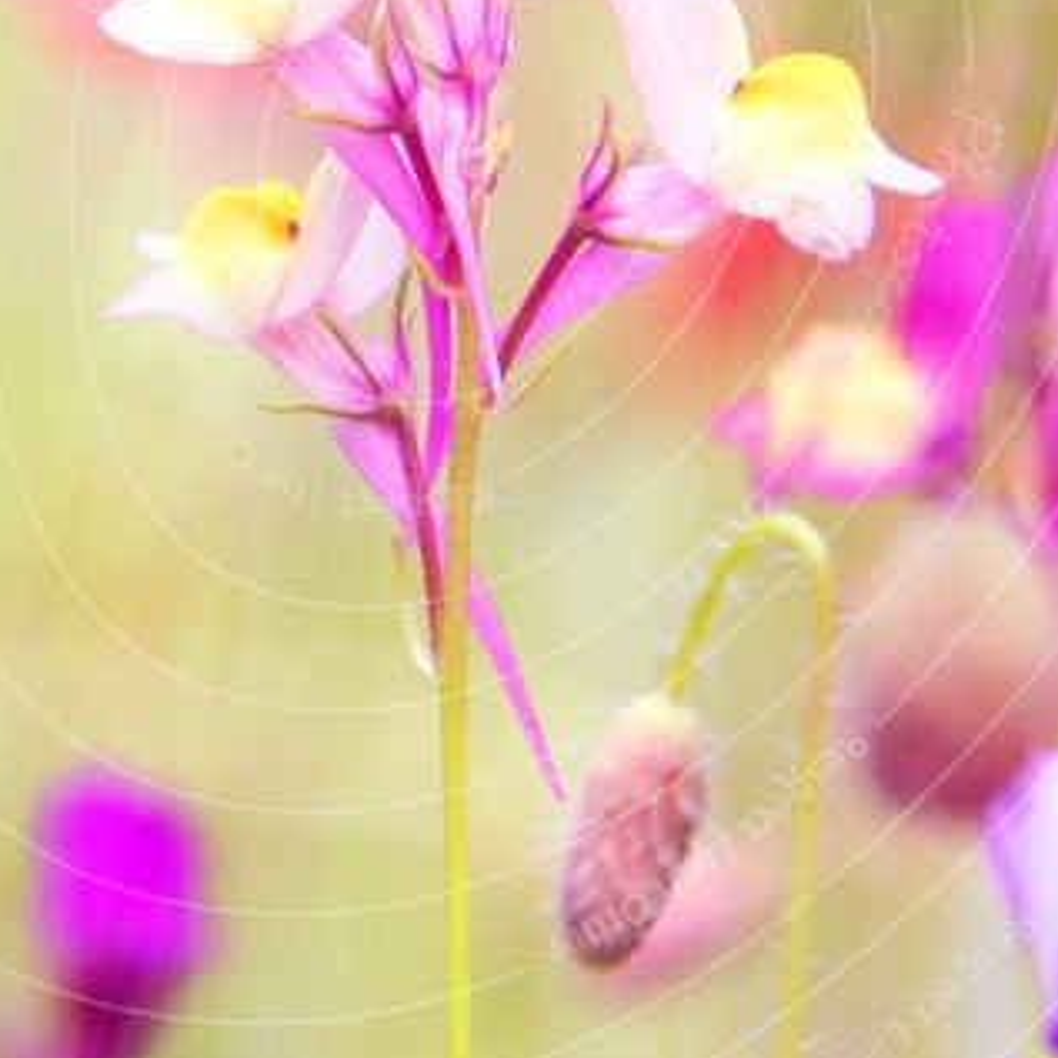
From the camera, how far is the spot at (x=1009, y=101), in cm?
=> Its depth is about 18.9 centimeters.
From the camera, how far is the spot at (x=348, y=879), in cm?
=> Its depth is about 18.5 centimeters.
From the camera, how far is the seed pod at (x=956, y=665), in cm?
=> Its depth is about 18.6 centimeters.
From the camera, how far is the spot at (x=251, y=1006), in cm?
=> Its depth is about 18.4 centimeters.
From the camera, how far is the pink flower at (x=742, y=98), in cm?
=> Its depth is about 17.8 centimeters.
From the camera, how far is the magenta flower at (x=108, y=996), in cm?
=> Its depth is about 18.5 centimeters.
